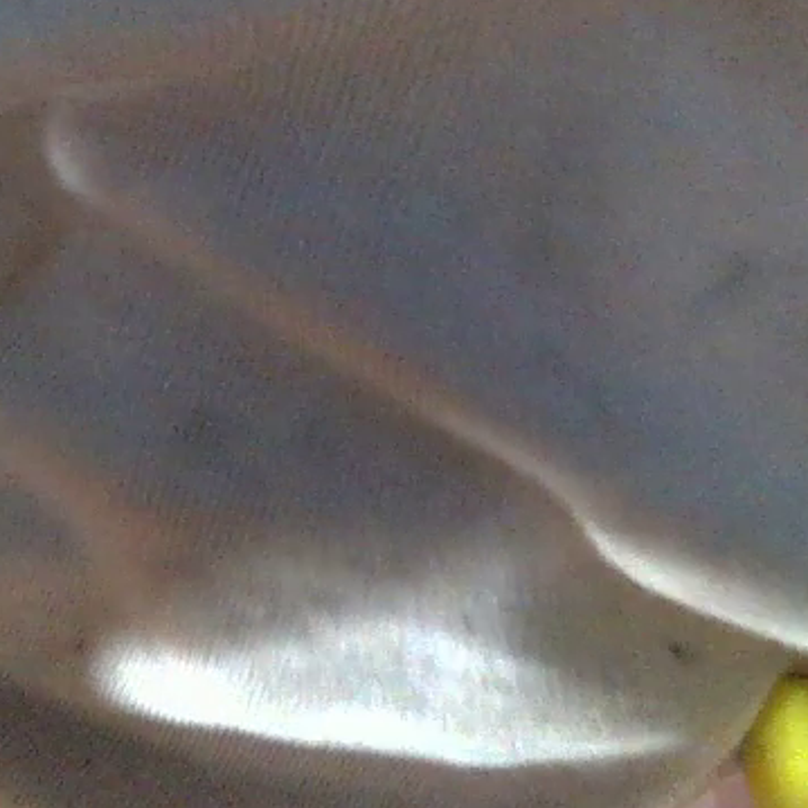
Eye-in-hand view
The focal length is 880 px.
<question>Quick one: fingertip distance to the dusty-pink t-shirt located at (322,444), in inches?</question>
<answer>1.2 in</answer>
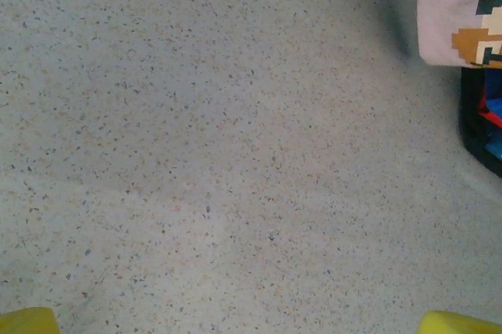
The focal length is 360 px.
<question>Quick one: fingertip distance to the pink shirt located at (479,19), in inches?</question>
<answer>16.9 in</answer>
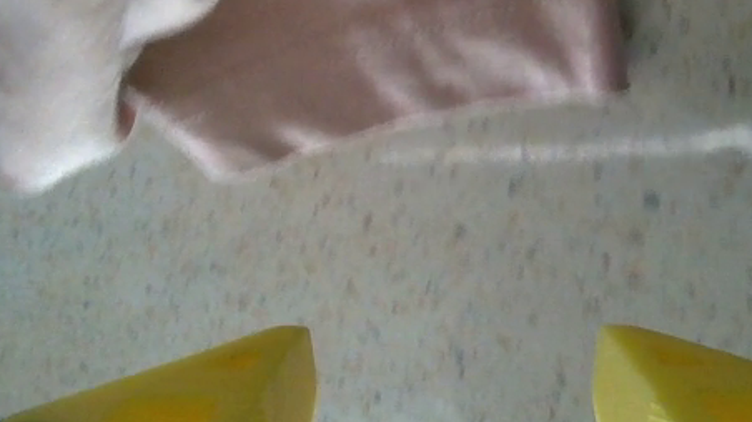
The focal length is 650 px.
<question>Quick one: fingertip distance to the pink hem located at (408,27), in inches?</question>
<answer>2.7 in</answer>
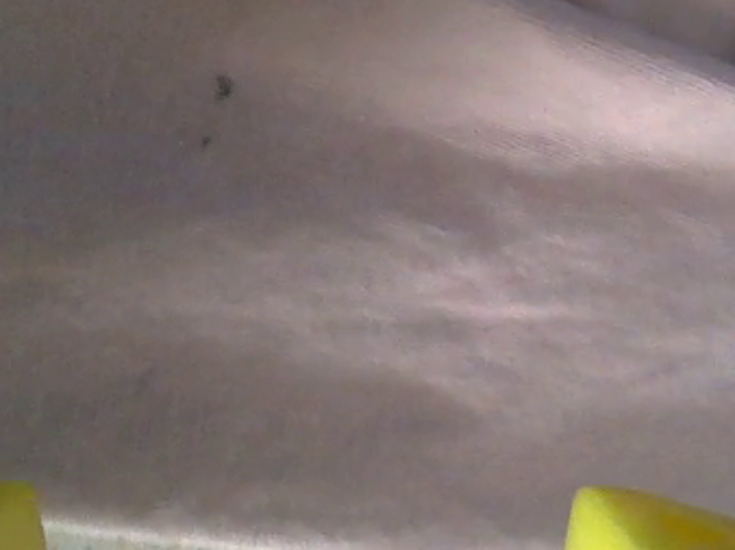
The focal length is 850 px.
<question>Quick one: fingertip distance to the dusty-pink t-shirt located at (314,177), in inches?</question>
<answer>2.2 in</answer>
